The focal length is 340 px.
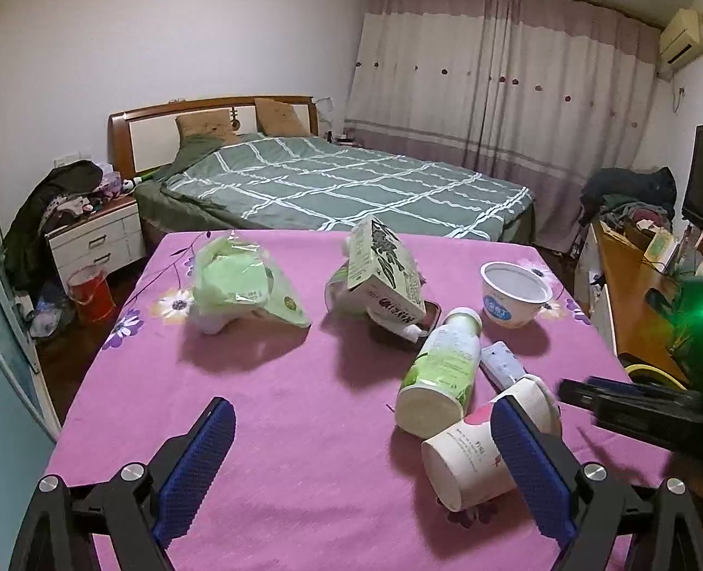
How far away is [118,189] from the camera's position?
1.63 m

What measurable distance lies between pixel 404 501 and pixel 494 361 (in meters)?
0.17

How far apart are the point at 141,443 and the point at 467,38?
355.4cm

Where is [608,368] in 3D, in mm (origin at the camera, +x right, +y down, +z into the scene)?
(321, 97, 319)

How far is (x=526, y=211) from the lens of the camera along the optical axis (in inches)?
68.86

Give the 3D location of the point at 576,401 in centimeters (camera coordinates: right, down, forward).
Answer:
(17.2, 8.5, 20.2)

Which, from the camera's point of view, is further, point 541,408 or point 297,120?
point 297,120

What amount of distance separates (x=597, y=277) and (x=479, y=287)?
4.406 feet

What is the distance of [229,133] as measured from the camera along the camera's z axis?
2148mm

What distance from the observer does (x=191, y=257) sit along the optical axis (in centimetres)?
45.0

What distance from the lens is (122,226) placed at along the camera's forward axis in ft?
5.20

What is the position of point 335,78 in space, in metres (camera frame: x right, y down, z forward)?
(-0.176, -2.190, 3.042)

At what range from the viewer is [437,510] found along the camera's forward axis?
0.19 meters

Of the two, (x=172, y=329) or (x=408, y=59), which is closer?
(x=172, y=329)

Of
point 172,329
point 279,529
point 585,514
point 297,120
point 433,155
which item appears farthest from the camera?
point 433,155

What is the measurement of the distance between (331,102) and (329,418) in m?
3.55

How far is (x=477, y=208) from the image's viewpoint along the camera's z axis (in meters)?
1.37

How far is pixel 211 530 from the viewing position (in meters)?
0.16

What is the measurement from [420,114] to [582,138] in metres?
1.58

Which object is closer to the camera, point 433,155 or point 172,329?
point 172,329

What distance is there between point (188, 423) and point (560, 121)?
10.631 ft

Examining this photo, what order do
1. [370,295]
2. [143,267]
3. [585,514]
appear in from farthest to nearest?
[143,267] > [370,295] > [585,514]

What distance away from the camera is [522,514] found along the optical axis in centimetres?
17.8
